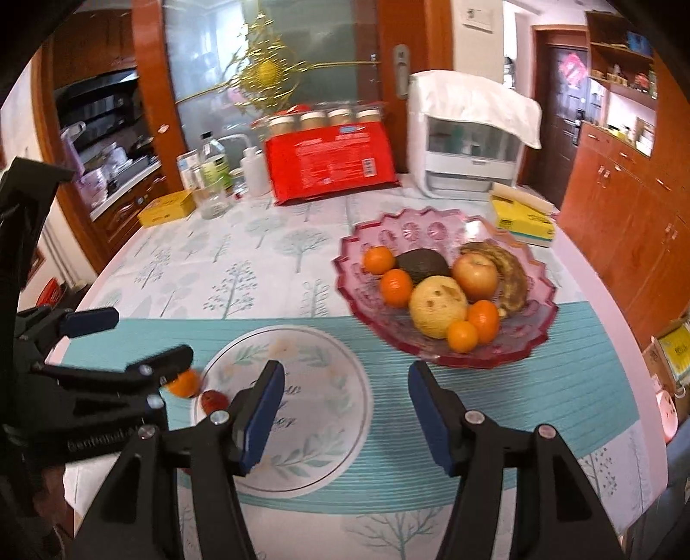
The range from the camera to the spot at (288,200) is 55.0 centimetres.
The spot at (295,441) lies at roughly 22.6 centimetres from the camera.
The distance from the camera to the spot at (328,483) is 19.6 centimetres.
